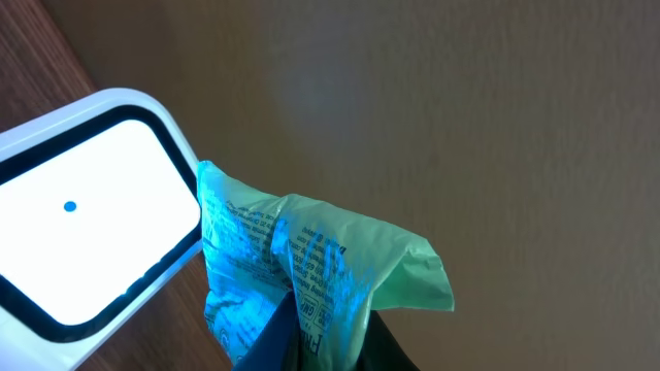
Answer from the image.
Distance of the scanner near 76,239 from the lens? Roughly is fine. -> 13 centimeters
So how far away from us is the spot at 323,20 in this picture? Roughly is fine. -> 17 centimeters
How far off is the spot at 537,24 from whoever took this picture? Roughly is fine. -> 15 centimeters
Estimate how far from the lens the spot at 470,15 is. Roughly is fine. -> 15 centimeters
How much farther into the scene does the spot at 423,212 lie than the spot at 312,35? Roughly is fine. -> 4 centimeters
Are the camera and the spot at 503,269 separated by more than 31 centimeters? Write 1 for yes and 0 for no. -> 0
